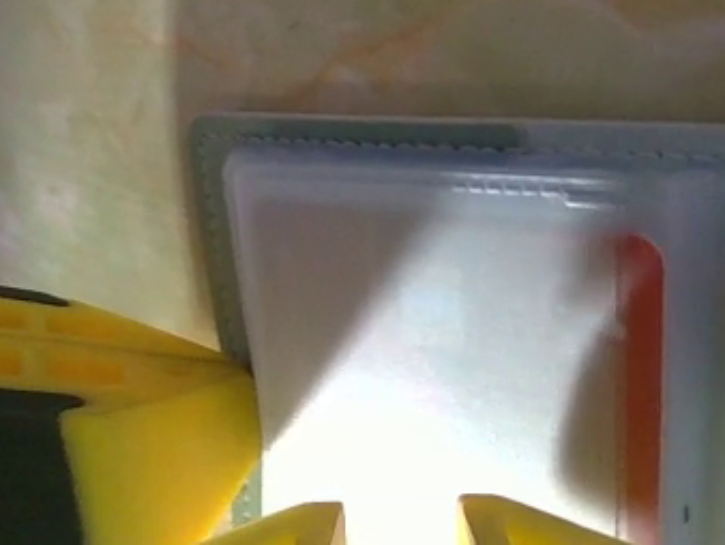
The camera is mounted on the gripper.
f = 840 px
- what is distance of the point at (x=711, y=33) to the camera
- 8.0 cm
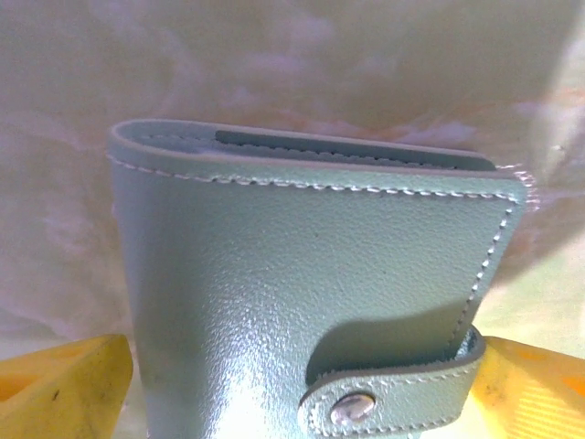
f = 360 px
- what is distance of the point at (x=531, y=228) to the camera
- 8.5 cm
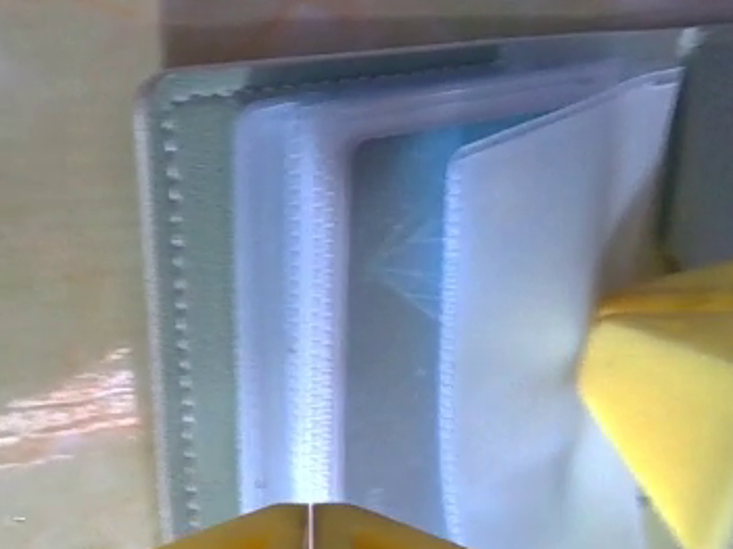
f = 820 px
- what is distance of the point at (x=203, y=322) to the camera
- 11.6 cm
